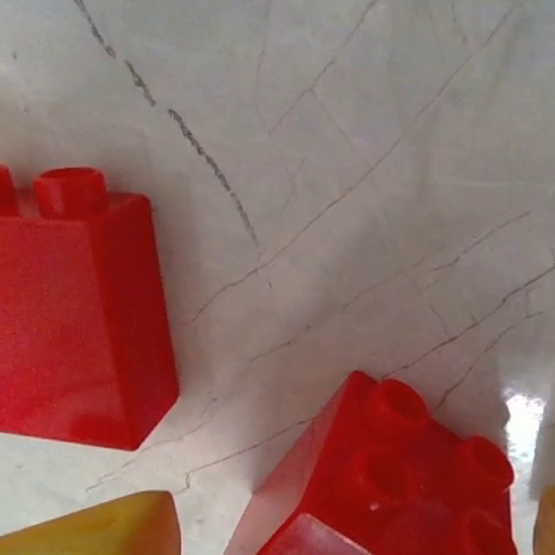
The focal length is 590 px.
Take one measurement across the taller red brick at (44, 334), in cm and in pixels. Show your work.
Physical span: about 4.1 cm
Opposite edges: (22, 187), (61, 439)
Span in the image = sqrt((61 - 22)^2 + (439 - 187)^2) = 255 px
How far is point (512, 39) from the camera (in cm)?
7.1
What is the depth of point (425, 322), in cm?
9.0
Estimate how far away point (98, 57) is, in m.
0.083
